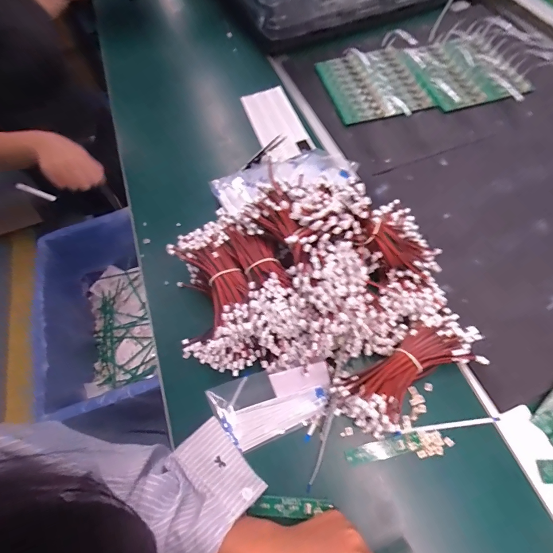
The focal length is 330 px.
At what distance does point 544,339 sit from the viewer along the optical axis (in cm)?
40.1

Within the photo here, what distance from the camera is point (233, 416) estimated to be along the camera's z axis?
382mm

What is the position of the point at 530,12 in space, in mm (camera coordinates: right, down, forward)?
(588, -612, 762)

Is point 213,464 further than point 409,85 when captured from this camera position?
No

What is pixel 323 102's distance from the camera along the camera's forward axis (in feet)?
2.02

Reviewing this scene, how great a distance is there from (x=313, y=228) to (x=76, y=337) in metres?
0.64

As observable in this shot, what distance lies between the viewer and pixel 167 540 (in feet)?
0.98

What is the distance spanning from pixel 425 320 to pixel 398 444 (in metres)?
0.14

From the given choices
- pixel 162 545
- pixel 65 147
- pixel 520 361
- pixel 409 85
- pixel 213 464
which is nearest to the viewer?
pixel 162 545

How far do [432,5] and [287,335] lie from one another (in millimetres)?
800

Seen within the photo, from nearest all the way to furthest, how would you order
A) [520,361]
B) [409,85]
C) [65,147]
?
[520,361] < [65,147] < [409,85]

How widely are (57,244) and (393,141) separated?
731 millimetres

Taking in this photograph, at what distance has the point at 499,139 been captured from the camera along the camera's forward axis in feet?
1.78

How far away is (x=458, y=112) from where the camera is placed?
1.877 ft

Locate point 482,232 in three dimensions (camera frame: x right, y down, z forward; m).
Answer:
(0.294, -0.063, 0.469)

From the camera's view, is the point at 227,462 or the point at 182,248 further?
the point at 182,248

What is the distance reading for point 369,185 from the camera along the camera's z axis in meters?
0.52

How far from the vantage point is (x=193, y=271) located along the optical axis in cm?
45.0

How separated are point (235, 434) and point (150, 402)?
0.27 meters

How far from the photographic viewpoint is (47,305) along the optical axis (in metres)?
0.66

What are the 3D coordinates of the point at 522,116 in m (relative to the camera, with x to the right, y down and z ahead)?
(0.415, -0.270, 0.556)

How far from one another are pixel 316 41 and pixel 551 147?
48.1 cm

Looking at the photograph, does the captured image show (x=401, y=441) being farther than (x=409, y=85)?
No
